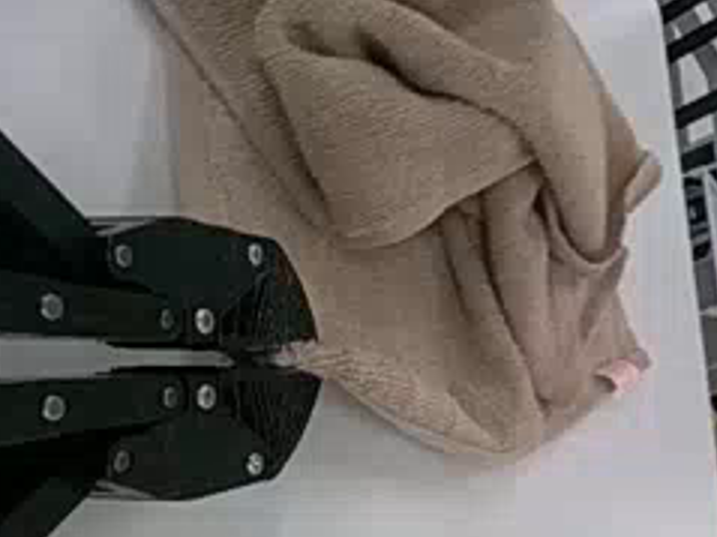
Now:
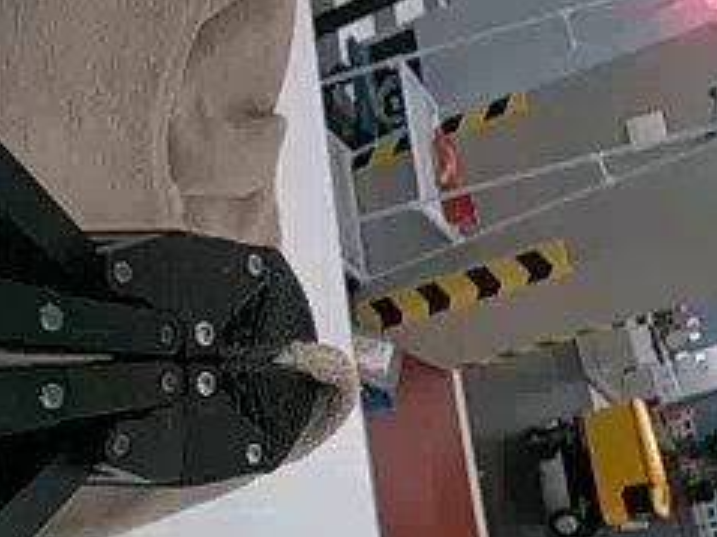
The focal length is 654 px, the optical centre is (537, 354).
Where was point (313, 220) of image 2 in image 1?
[679, 310]
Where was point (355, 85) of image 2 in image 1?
hidden
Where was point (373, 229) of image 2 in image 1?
hidden
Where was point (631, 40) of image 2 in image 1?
out of view
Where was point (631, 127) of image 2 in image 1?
out of view
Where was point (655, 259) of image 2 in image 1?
out of view
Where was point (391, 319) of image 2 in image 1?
hidden
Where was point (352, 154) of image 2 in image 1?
hidden
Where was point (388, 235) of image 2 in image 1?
hidden
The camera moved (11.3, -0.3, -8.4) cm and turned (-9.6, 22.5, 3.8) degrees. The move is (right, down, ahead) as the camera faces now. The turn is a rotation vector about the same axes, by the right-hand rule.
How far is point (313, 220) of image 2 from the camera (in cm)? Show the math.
In image 1: (679, 310)
Lens distortion: small
Without the rotation = (679, 310) rotated by (9.6, -22.5, -3.8) degrees = (412, 196)
Parallax in x = 412 - 313 = 99 px
Pixels from centre = 412 - 537 = -125 px
Depth = (focal length · move right - pixels from centre · move ahead) / parallax = (654 · 11.3 - (-125) · (-8.4)) / 99 = (7390.2 - 1050) / 99 = 6340.2 / 99 = 64.0 cm
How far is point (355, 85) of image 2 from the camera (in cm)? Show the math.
In image 1: hidden, so can't triangulate
Estimated depth ≈ 255.1 cm
